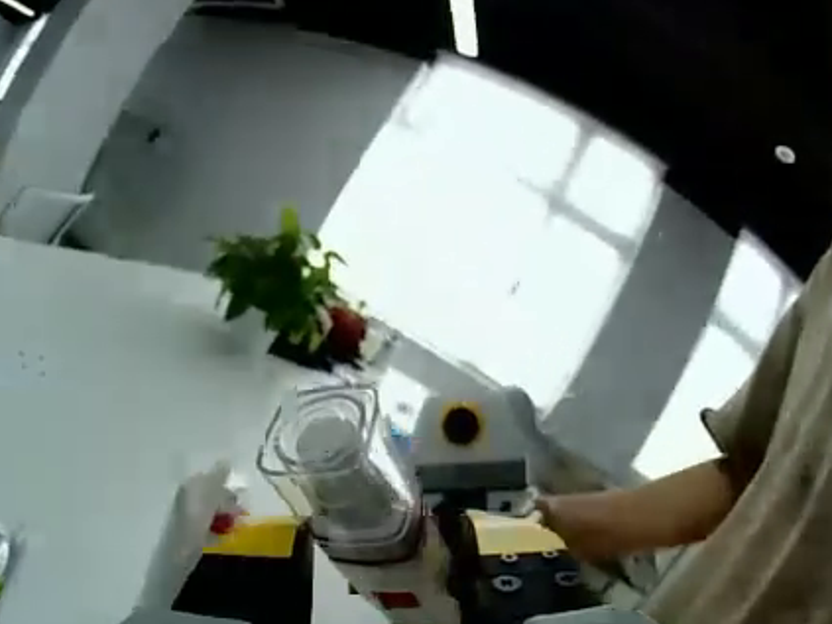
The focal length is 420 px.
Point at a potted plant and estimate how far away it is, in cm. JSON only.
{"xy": [278, 286], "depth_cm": 97.9}
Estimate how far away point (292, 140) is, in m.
2.459
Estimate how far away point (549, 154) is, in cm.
224.4
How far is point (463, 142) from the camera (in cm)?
234.0
